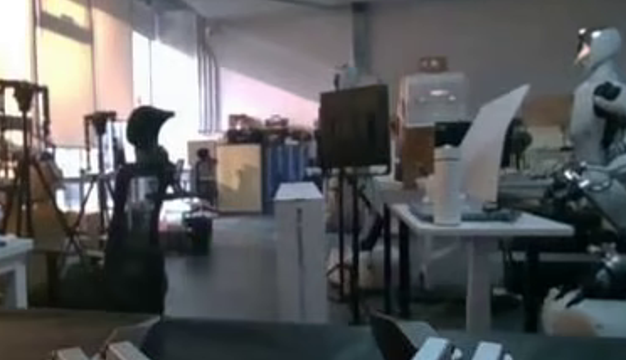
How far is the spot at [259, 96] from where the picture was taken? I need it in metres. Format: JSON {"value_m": 8.389}
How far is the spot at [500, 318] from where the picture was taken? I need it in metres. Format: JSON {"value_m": 3.360}
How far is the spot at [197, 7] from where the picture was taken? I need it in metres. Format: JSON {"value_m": 8.289}
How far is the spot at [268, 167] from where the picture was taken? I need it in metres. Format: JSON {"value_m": 8.506}
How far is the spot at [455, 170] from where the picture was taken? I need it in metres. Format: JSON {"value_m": 1.424}
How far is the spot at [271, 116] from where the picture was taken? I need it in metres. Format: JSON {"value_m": 8.406}
